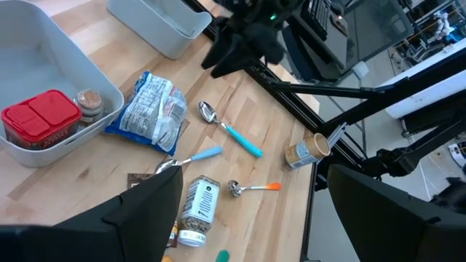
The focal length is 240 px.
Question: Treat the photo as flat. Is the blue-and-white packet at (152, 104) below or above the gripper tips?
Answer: In the photo, the blue-and-white packet at (152, 104) is above the gripper tips.

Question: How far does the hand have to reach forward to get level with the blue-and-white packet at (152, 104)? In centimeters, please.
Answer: 29.4 centimeters.

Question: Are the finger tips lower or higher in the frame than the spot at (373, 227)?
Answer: In the frame, the finger tips appear higher than the spot at (373, 227).

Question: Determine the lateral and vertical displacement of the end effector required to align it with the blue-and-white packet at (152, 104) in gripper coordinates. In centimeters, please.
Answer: Shift 15.1 centimeters to the left and 3.5 centimeters down.

